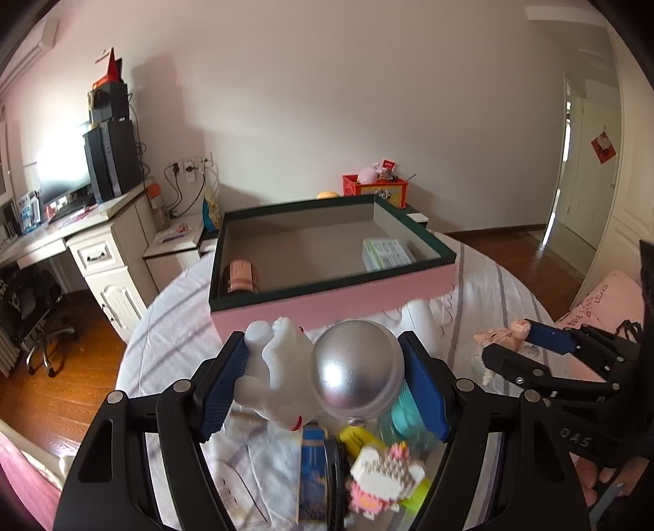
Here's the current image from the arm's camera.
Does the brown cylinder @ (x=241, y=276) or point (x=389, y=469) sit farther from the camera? The brown cylinder @ (x=241, y=276).
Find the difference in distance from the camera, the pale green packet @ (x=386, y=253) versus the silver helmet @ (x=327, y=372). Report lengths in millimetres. 228 millimetres.
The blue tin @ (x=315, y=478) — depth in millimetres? 125 millimetres.
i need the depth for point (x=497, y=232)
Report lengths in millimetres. 2031 millimetres.
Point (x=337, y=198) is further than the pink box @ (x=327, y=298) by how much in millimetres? 196 millimetres.
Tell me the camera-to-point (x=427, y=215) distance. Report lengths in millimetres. 1721 millimetres.
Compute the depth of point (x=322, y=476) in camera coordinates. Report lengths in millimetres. 127 millimetres.
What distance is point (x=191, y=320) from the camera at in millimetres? 267 millimetres.
